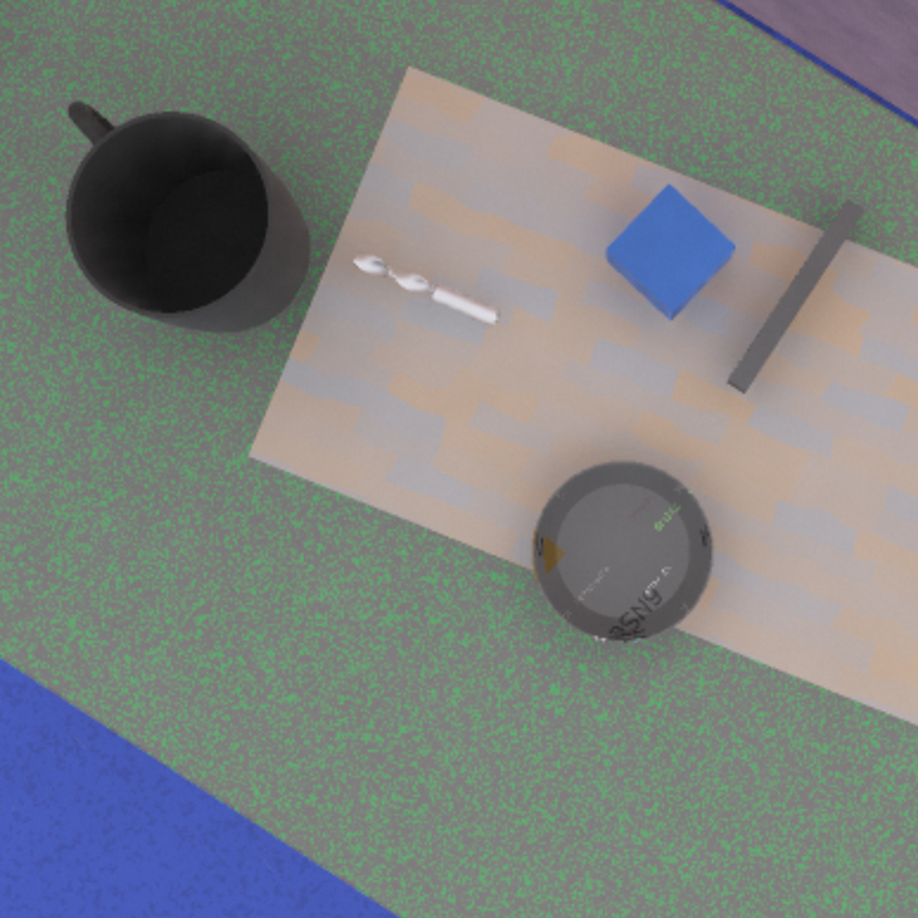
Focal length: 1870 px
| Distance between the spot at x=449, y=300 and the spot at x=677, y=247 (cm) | 13.0 cm |
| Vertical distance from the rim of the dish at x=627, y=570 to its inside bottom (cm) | 1.6 cm |
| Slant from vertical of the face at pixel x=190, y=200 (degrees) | 90° |
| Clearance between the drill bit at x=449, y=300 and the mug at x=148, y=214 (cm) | 2.5 cm |
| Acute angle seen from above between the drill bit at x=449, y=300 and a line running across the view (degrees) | 24° |
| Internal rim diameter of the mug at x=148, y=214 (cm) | 9.5 cm |
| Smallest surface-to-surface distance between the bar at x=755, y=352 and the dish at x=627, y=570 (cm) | 5.9 cm |
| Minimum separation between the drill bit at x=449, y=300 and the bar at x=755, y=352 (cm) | 12.8 cm |
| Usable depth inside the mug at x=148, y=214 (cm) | 12.3 cm |
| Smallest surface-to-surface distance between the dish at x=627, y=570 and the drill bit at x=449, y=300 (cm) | 9.3 cm |
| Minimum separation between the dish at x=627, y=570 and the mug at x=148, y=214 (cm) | 17.6 cm |
